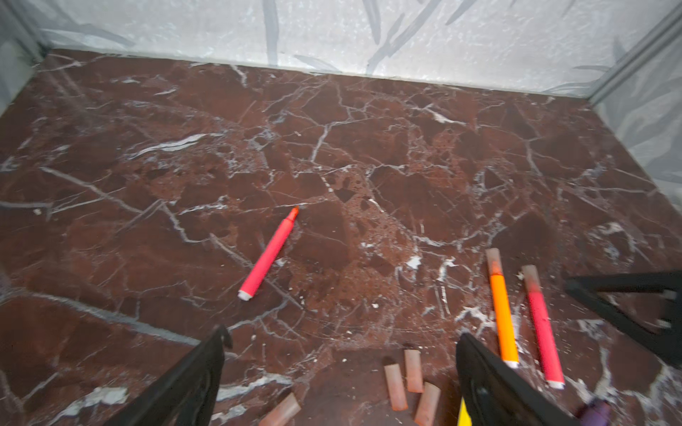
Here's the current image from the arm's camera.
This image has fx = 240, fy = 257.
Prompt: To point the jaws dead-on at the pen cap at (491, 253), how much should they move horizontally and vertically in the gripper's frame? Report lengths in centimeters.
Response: 21.5 cm right, then 11.1 cm down

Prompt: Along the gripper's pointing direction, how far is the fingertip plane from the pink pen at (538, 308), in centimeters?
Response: 15.6 cm

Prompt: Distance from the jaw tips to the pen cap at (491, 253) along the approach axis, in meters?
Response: 0.211 m

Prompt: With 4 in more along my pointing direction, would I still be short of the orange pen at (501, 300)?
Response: yes

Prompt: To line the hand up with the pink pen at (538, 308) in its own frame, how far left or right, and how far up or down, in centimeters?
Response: 25.6 cm right, then 15.1 cm down

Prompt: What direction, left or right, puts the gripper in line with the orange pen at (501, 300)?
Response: right

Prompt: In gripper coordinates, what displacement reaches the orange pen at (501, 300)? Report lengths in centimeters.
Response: 20.6 cm right, then 14.1 cm down, then 15.9 cm forward

